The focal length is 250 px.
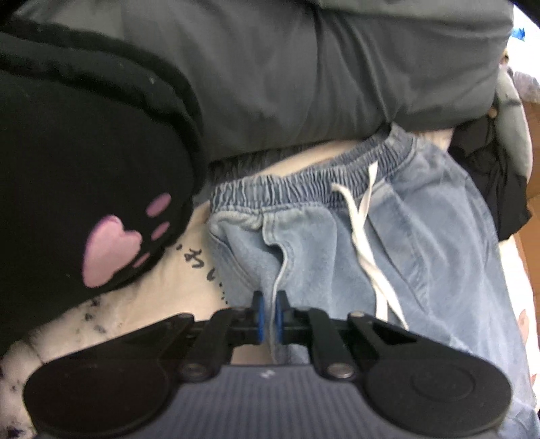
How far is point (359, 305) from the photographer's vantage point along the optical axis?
0.192m

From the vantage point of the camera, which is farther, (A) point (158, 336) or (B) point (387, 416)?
(A) point (158, 336)

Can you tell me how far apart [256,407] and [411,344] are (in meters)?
0.052

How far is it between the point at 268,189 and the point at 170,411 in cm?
20.2

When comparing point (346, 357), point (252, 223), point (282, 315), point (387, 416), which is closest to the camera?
point (387, 416)

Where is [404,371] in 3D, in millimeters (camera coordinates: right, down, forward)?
(35, 38, 51)

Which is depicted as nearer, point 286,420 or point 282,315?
point 286,420

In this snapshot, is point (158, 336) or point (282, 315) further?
point (282, 315)

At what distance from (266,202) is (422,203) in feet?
0.608

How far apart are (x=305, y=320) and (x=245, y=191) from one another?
150mm

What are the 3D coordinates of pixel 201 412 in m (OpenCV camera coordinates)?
(-0.016, 0.040, 0.042)

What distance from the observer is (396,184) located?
25.5 cm

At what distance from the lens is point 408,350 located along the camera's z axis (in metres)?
0.062

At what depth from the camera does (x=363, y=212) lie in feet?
0.768

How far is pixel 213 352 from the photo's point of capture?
66 mm

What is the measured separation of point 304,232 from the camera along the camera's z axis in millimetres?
210

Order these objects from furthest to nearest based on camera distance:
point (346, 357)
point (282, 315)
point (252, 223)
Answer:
point (252, 223) → point (282, 315) → point (346, 357)

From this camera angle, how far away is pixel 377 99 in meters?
0.240

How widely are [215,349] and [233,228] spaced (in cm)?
14.5

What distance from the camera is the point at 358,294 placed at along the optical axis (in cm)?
19.6

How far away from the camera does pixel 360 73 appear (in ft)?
0.705

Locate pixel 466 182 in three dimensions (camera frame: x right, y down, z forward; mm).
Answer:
(279, -71, 273)
